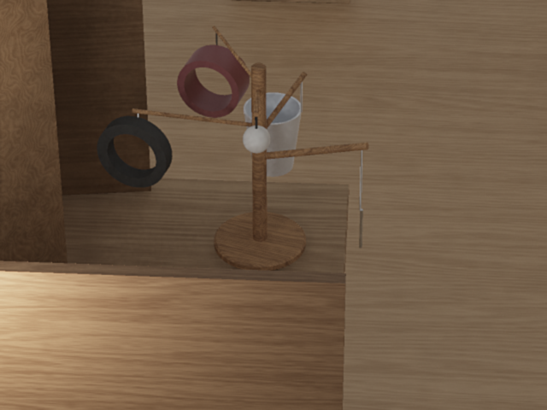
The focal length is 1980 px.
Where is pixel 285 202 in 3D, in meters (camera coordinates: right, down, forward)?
(0.018, -0.005, 3.140)

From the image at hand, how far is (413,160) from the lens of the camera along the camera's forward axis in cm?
453.7

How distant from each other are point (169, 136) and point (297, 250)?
5.406 feet

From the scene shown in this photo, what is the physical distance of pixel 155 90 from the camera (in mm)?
4783

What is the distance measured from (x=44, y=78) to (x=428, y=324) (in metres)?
1.570

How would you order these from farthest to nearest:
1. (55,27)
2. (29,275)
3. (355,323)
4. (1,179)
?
1. (355,323)
2. (55,27)
3. (1,179)
4. (29,275)

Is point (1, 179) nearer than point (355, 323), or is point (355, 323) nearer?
point (1, 179)

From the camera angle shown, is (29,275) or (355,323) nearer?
(29,275)

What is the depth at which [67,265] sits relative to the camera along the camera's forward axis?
2385 mm

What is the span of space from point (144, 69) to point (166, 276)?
0.724 meters

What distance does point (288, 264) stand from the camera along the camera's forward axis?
300.0cm

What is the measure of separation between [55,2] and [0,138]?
351 millimetres

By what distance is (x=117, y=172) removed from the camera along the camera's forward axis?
2891 millimetres

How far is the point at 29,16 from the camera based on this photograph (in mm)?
2610

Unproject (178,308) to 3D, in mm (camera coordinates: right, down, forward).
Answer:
(-115, 126, 2393)

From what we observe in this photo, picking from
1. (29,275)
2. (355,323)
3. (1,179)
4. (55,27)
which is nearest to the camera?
(29,275)

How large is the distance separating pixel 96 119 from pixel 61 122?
0.055 m

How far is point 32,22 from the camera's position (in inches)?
103.12

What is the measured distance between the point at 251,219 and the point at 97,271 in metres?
0.726

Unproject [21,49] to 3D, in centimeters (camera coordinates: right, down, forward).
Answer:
(-33.4, -20.7, 262.6)

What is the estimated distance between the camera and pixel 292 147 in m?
3.025

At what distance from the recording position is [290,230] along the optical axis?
305.5 centimetres
